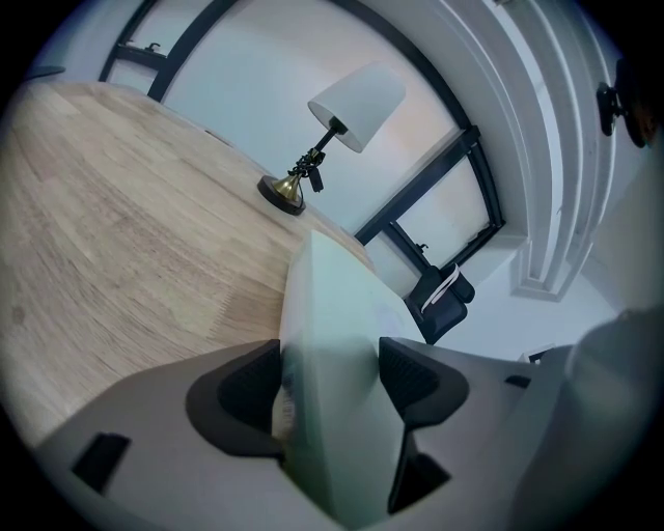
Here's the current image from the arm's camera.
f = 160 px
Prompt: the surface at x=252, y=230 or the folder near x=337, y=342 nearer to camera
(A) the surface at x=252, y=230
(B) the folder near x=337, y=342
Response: B

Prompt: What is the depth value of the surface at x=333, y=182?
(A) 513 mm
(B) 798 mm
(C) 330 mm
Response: B

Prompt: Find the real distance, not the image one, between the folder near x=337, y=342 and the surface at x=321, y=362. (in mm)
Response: 18 mm

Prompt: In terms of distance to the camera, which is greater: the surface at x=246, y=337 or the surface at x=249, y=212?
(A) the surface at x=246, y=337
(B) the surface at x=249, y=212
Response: B

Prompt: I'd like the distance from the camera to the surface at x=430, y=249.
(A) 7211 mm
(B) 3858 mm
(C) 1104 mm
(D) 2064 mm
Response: C

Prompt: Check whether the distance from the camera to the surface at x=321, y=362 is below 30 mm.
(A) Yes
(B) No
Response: B

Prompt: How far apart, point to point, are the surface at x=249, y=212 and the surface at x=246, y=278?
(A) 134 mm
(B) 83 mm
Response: A

